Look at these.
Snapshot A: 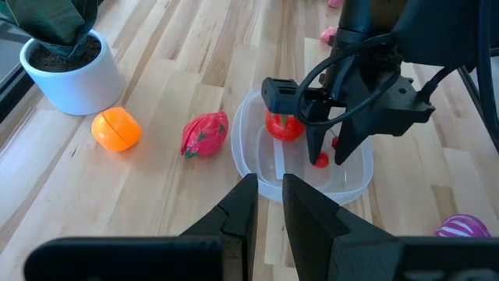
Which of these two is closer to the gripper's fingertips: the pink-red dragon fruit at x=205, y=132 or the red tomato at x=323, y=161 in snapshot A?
pink-red dragon fruit
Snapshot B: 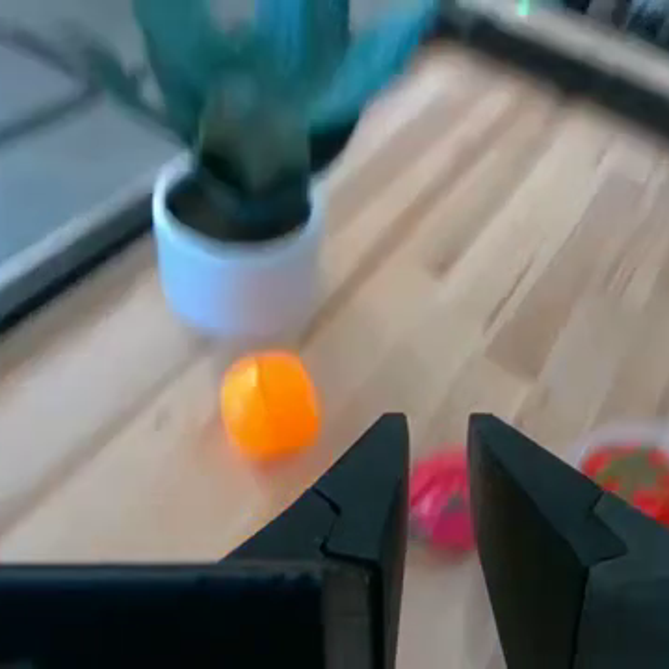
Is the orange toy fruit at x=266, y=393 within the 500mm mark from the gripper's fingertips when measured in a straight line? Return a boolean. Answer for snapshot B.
true
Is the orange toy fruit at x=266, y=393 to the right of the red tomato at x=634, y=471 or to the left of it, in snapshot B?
left
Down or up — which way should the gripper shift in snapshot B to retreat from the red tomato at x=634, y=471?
up
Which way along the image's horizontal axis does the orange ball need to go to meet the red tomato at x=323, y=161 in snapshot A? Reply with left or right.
right
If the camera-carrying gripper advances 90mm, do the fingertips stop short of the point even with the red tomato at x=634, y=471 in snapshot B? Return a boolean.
true
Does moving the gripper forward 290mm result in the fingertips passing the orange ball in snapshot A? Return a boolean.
true
